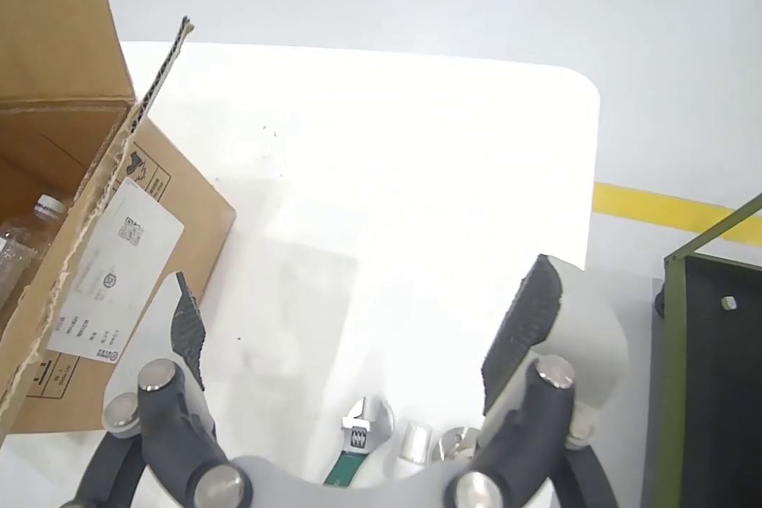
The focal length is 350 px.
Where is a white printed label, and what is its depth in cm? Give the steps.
Pixel: (135, 235)
Edge pixels: (75, 355), (153, 200)
Span in pixels = sqrt((153 - 75)**2 + (355 - 200)**2) = 174 px
Actual span ~ 12.4 cm
Distance = focal length * actual span / span in pixels = 350 * 12.4 / 174 = 24.9 cm
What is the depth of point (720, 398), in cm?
61.1
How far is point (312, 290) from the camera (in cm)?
33.9
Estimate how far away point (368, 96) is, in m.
0.422
